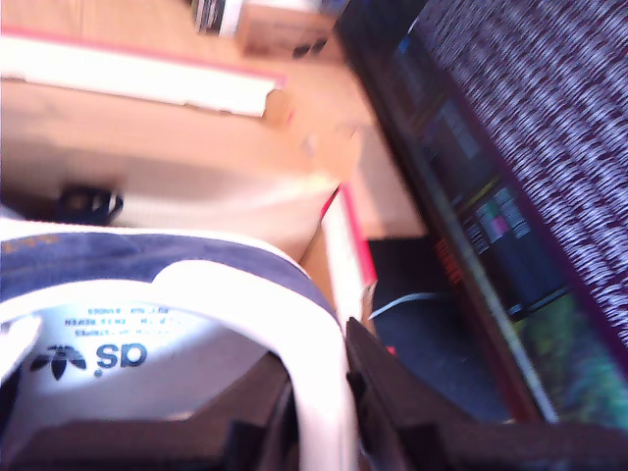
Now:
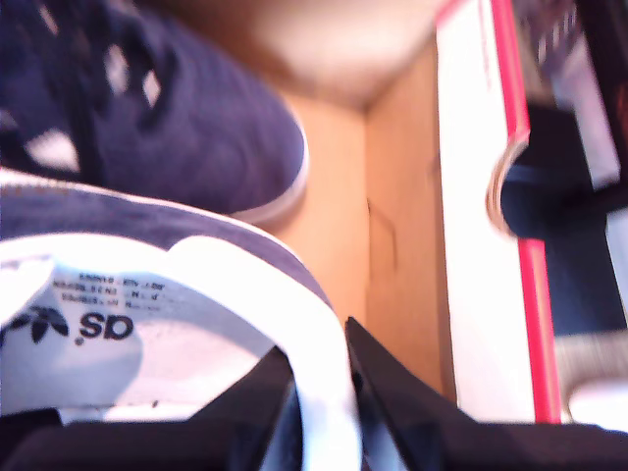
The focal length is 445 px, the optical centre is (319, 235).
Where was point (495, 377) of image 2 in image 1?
hidden
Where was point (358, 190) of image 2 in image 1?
hidden
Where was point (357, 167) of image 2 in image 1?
hidden
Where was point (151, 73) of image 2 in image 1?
hidden
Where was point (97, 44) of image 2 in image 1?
hidden
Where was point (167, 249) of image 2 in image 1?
moved
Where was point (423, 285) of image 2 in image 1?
hidden
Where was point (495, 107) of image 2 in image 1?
[354, 270]
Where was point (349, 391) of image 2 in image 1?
moved
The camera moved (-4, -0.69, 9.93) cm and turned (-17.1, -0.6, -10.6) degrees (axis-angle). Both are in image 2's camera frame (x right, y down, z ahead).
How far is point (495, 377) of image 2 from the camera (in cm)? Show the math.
Same point in image 1: hidden, so can't triangulate
Depth by eye ≈ 15.3 cm
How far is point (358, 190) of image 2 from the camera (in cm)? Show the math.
Same point in image 1: hidden, so can't triangulate
Depth by eye ≈ 26.4 cm
